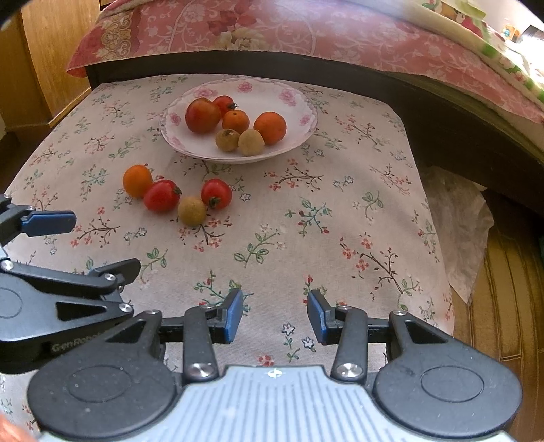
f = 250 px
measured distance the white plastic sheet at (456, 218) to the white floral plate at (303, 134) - 54.9 centimetres
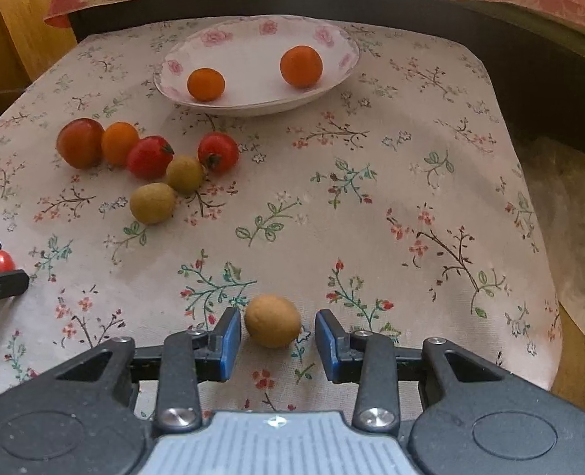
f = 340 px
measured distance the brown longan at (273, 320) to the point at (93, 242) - 14.8 centimetres
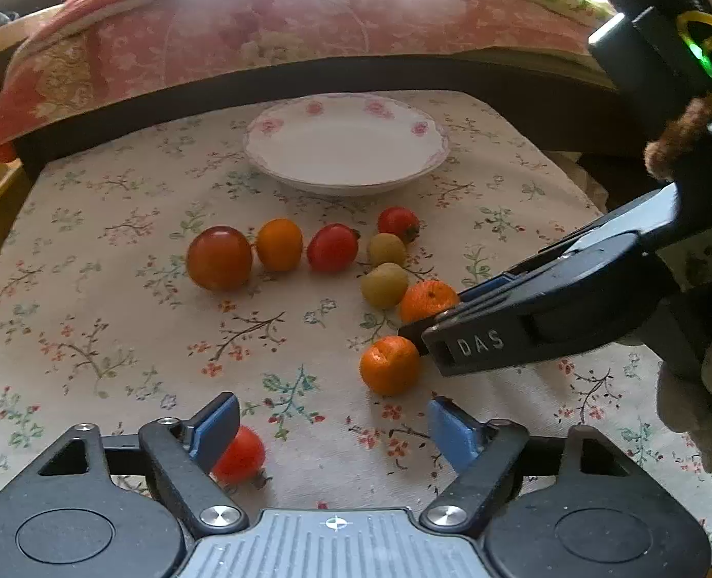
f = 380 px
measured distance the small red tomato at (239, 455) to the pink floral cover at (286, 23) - 44.6 centimetres
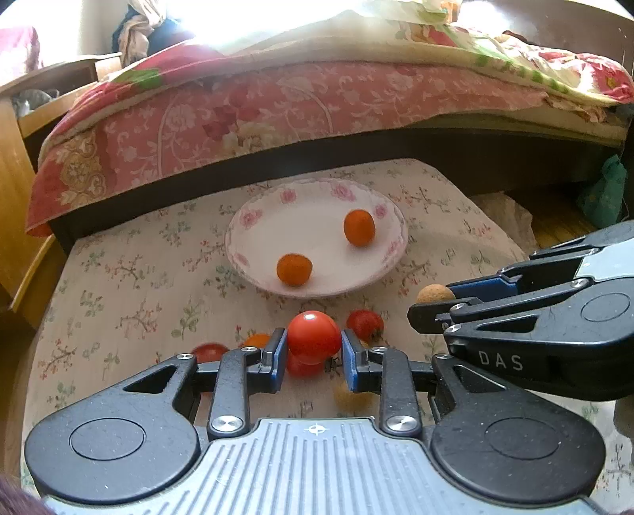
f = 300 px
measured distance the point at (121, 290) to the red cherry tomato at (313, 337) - 26.4 centimetres
